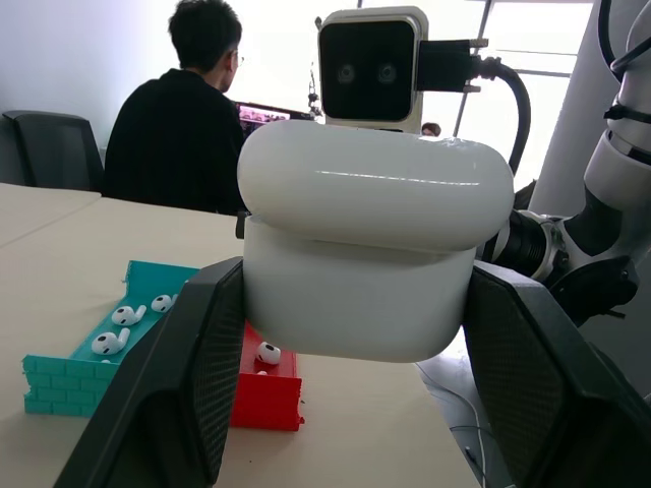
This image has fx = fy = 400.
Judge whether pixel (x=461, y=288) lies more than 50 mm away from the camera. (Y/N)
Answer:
Y.
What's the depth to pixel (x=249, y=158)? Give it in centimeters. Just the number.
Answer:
7.8
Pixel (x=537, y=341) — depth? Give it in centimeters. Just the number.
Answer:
6.3
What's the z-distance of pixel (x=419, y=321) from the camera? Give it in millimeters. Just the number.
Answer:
85
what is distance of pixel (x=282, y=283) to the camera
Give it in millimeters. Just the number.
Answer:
86
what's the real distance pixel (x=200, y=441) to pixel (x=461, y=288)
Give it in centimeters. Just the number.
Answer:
5.9
